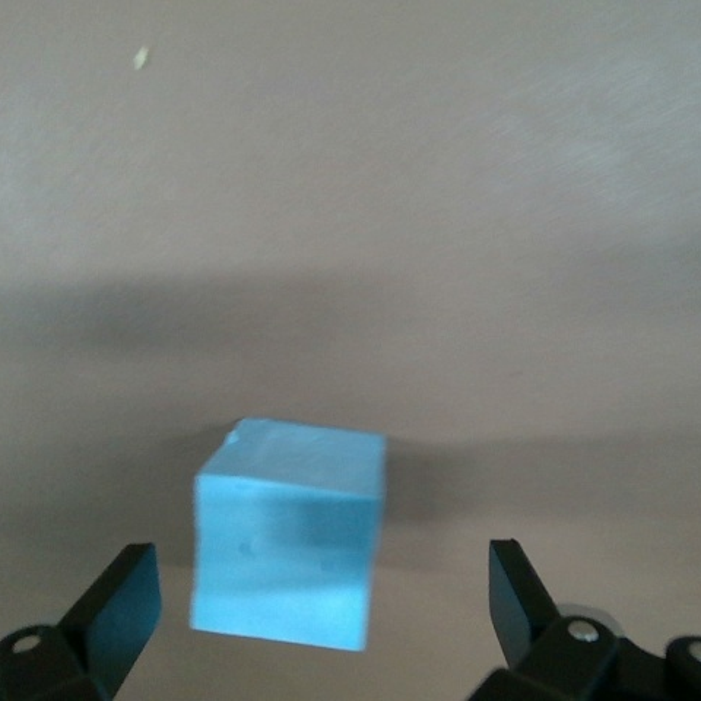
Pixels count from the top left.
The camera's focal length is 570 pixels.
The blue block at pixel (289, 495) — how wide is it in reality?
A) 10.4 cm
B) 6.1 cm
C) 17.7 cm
B)
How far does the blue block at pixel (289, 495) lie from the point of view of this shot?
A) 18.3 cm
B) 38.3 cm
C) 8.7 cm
A)
